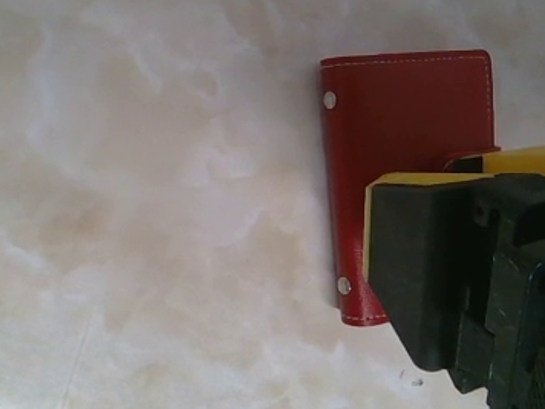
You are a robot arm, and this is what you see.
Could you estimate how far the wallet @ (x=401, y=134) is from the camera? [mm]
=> 237 millimeters
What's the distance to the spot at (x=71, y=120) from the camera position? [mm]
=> 204 millimeters
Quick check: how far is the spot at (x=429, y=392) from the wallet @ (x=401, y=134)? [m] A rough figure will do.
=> 0.12 meters
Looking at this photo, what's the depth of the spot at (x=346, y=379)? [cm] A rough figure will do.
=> 26 centimeters
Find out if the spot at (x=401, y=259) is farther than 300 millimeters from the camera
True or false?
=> false
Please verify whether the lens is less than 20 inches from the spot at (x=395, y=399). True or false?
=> true
